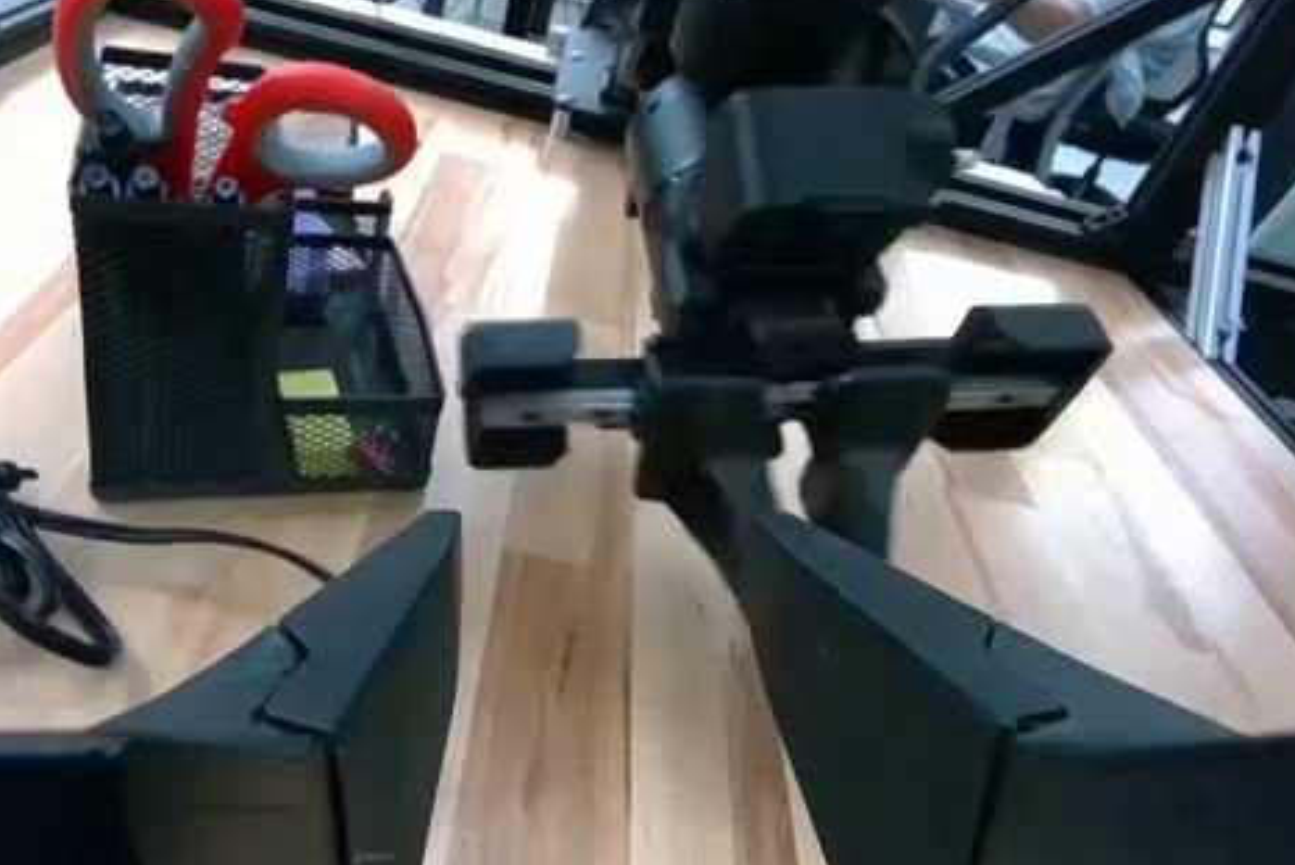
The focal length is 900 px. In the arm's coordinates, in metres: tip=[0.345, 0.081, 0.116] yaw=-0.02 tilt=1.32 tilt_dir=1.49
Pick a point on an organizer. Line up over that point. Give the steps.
Organizer: at (182, 337)
Where the gripper would land: below the picture
Gap right in the picture ≈ -0.093 m
Gap up in the picture ≈ 0.129 m
Picture right, in the arm's axes = (cos(yaw), sin(yaw)) = (cos(-0.02), sin(-0.02)) = (1.000, -0.020)
Picture up, in the arm's axes = (-sin(yaw), cos(yaw)) = (0.020, 1.000)
Move = gap right × picture right + gap up × picture up = -0.093 × (1.000, -0.020) + 0.129 × (0.020, 1.000) = (-0.090, 0.131) m
Target = tip + move = (0.345, 0.081) + (-0.090, 0.131) = (0.255, 0.212) m
Distance to move = √((-0.090)² + 0.131²) = 0.159 m
Already lined up (within 0.02 m)? 0.159 ≥ 0.02, so no
